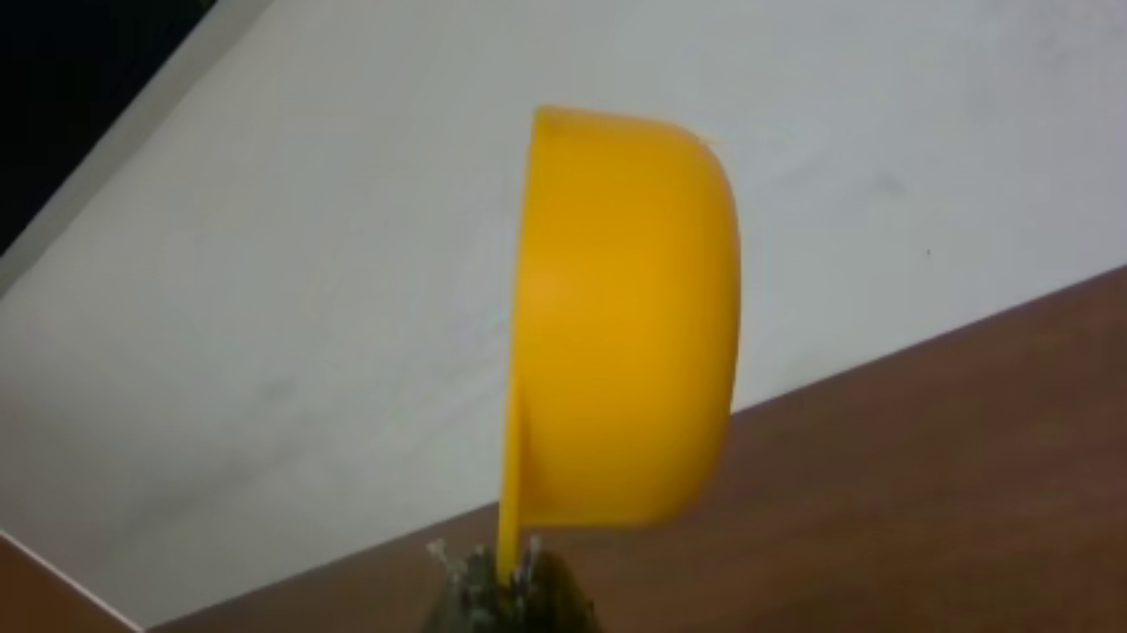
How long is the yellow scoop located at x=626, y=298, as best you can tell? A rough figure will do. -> ~5 cm
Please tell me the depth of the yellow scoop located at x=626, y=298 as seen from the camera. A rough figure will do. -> ~9 cm
